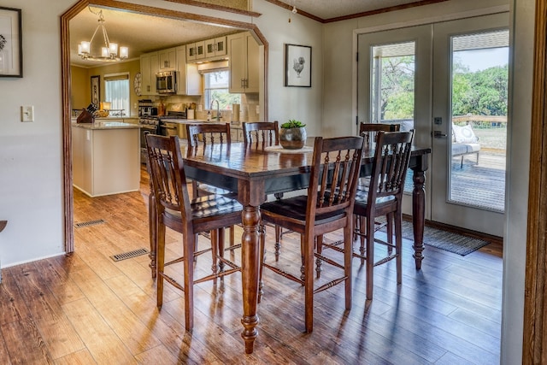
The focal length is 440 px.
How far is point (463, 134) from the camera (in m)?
4.035
